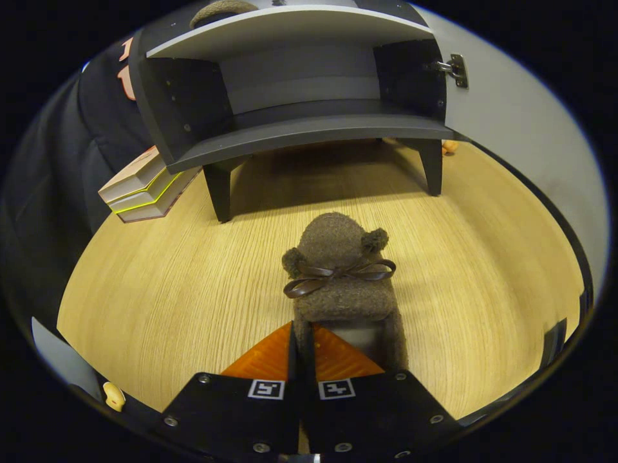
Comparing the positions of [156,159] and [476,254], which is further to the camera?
[156,159]

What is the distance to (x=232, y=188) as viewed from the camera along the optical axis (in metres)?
0.358

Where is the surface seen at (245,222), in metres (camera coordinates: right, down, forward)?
(-0.085, -0.014, 0.274)

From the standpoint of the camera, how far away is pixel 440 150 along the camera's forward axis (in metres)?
0.230

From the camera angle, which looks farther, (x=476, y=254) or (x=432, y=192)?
(x=432, y=192)

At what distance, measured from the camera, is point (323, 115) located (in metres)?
0.235

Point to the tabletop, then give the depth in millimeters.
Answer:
[171,282], 213 millimeters

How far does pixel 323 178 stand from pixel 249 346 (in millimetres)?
287

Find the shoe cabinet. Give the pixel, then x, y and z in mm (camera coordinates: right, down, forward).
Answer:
(294, 90), at (-25, -331, 338)

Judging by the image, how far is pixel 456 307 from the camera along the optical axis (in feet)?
0.497

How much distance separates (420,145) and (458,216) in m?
0.122

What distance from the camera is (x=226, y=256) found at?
9.19 inches

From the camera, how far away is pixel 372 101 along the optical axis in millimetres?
326

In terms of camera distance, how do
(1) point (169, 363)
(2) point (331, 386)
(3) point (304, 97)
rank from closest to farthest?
(2) point (331, 386) < (1) point (169, 363) < (3) point (304, 97)

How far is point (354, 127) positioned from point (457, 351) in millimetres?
259

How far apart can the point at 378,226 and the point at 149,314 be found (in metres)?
0.306

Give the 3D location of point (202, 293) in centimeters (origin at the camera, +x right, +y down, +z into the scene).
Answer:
(-11.4, 7.6, 19.7)

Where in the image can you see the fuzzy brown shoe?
[343,282]

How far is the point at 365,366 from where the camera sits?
7.7 cm

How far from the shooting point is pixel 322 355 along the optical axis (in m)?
0.091
